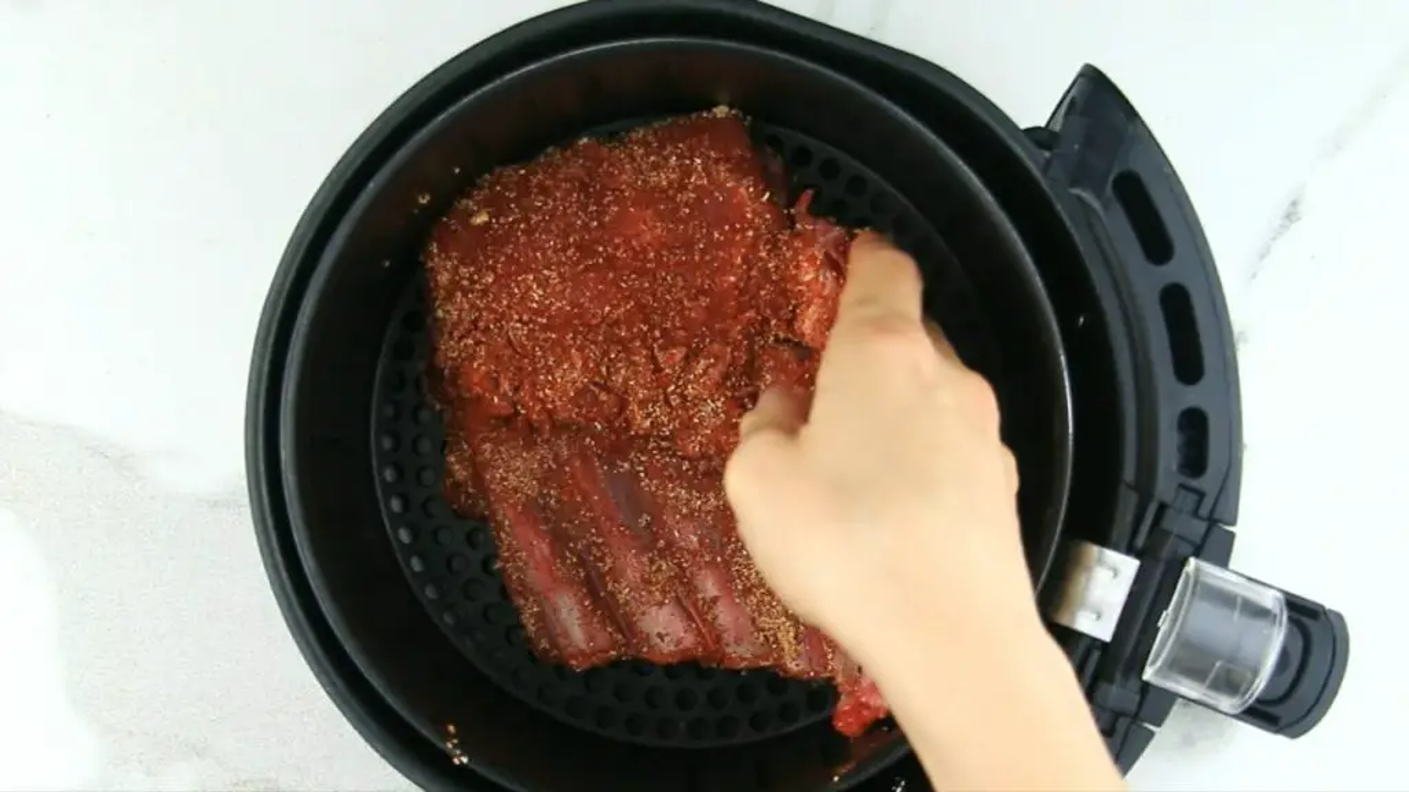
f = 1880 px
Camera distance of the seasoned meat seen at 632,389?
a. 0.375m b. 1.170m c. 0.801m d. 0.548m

d. 0.548m

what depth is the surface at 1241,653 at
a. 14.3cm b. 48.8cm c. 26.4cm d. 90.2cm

b. 48.8cm

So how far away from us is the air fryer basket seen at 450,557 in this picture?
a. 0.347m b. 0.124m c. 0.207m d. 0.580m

d. 0.580m

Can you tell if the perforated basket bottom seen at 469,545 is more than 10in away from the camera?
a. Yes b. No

a. Yes

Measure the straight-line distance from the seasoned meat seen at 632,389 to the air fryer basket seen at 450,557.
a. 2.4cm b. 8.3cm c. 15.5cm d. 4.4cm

b. 8.3cm

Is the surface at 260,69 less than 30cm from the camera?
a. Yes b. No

b. No

